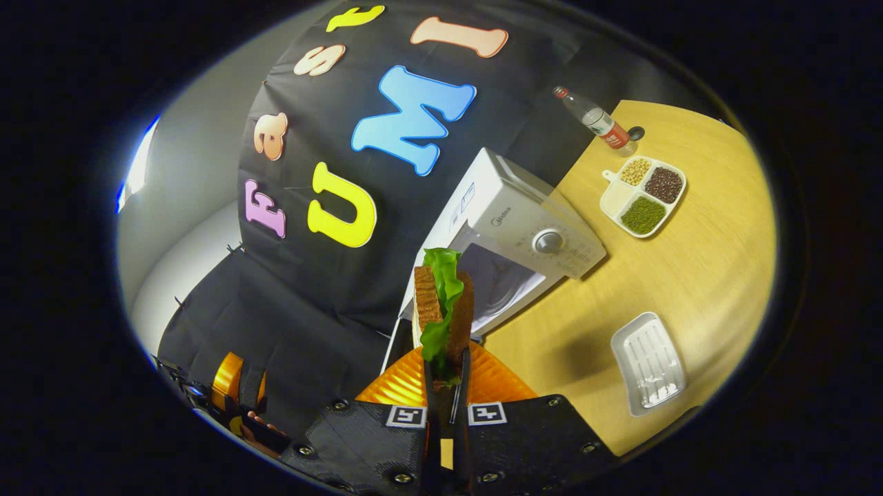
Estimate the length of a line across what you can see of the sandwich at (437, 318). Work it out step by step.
Actual span ≈ 3.6 cm
Opposite edges: (413, 318), (472, 320)
Span in the image = √((472 - 413)² + (320 - 318)²) = 59 px
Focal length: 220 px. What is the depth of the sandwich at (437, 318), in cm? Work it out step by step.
Distance = focal length × actual span / span in the image = 220 × 3.6 / 59 = 13.4 cm
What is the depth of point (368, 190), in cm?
66.2
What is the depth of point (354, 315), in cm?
96.4
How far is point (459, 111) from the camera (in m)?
0.488
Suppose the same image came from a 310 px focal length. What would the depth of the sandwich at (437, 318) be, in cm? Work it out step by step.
Distance = focal length × actual span / span in the image = 310 × 3.6 / 59 = 18.9 cm
